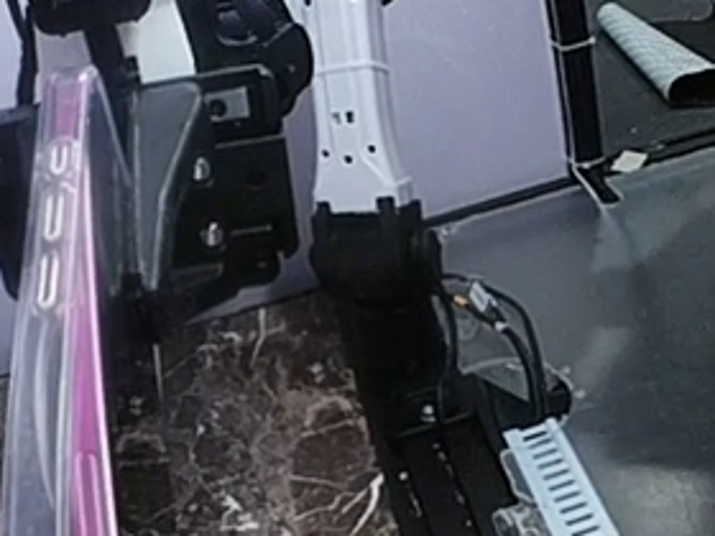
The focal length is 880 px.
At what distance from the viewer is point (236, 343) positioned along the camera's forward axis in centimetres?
78.8

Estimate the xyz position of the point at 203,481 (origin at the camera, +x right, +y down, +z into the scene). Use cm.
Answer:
(-11.4, 15.9, 63.4)

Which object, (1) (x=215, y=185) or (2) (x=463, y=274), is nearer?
(1) (x=215, y=185)

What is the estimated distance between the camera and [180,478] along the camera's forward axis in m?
0.643

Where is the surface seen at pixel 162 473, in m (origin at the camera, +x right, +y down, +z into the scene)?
(-0.149, 0.159, 0.650)

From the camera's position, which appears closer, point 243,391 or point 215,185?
point 215,185

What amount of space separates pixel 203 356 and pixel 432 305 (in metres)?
0.237

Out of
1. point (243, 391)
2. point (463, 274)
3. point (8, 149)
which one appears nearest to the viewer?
point (8, 149)

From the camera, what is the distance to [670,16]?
11.764 feet

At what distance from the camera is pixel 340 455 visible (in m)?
0.631

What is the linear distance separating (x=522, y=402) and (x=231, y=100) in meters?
0.427

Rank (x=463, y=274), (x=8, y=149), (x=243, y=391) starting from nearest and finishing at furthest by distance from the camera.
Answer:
(x=8, y=149) → (x=243, y=391) → (x=463, y=274)

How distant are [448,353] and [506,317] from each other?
0.284 ft

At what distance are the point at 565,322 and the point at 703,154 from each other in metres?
0.324

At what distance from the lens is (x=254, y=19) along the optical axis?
0.378 metres

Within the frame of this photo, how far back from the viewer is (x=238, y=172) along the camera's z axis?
0.889 feet

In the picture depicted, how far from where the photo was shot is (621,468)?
55.4 centimetres

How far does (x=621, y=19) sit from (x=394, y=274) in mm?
3205

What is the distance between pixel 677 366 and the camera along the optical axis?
0.628 metres

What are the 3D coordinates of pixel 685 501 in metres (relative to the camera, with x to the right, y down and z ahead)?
(0.208, 0.147, 0.516)

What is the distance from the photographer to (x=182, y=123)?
0.237m

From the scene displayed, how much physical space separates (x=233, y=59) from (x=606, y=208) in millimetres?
570
